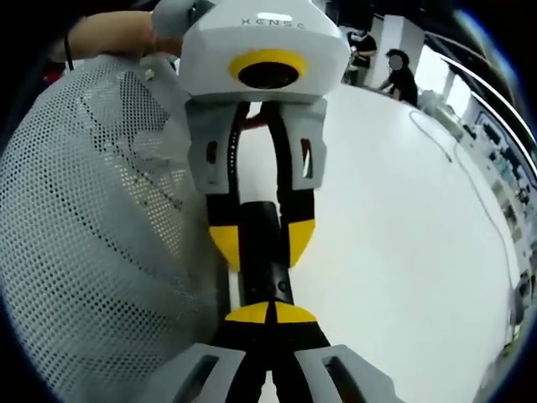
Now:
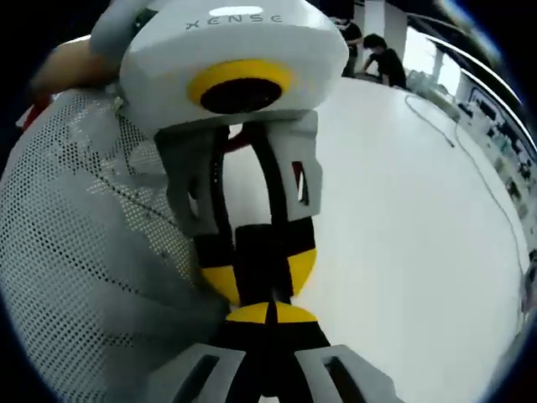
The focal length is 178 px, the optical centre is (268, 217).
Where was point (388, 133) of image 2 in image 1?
[390, 141]
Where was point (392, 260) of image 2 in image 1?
[386, 251]
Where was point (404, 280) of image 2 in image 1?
[397, 270]
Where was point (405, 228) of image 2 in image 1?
[400, 225]
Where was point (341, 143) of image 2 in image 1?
[346, 144]
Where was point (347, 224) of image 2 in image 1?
[346, 213]
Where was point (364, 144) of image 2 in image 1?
[367, 148]
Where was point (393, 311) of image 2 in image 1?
[385, 298]
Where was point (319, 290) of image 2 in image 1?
[317, 269]
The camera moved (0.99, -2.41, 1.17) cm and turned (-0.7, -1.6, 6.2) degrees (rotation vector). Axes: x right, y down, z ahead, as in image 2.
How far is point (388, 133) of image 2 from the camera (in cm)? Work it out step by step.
Same point in image 1: (390, 141)
Lens distortion: too large to triangulate
Estimated depth ≈ 27.5 cm
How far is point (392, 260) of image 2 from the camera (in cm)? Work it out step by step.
Same point in image 1: (386, 251)
Lens distortion: too large to triangulate
Estimated depth ≈ 14.9 cm
